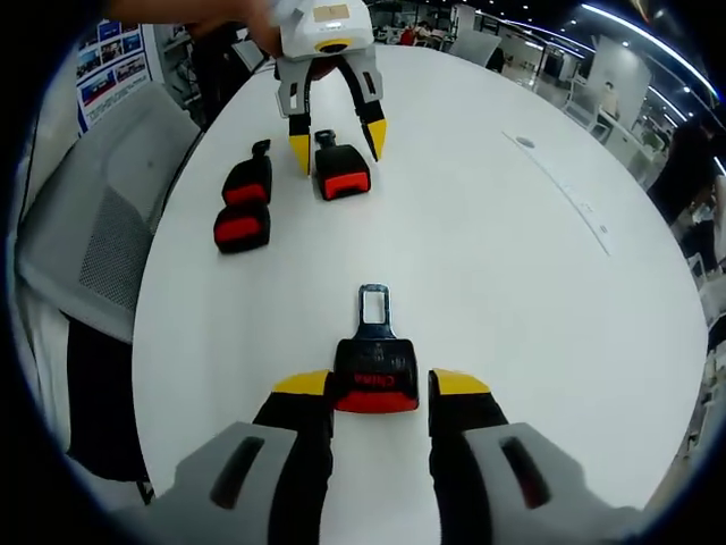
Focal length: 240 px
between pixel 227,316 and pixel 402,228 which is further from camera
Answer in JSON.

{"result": "pixel 402,228"}

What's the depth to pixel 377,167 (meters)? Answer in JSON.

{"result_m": 0.26}

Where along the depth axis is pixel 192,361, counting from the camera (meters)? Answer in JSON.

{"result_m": 0.14}

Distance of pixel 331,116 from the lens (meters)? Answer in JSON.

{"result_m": 0.33}

